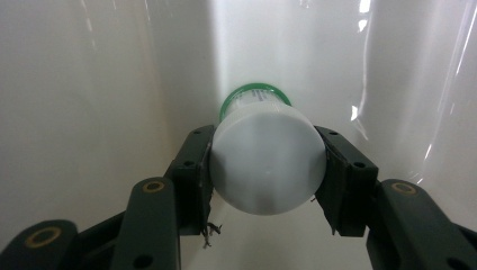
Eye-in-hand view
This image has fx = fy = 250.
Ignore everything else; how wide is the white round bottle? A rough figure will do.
~39 mm

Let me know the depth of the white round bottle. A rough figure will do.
~82 mm

